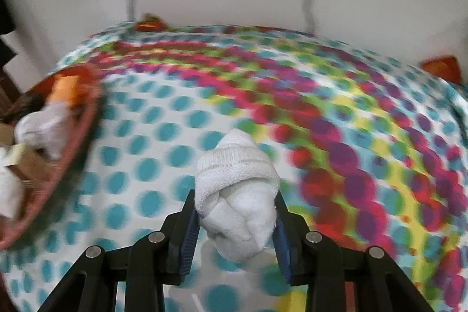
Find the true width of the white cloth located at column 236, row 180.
4.3 cm
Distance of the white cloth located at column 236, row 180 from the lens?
9.7 cm
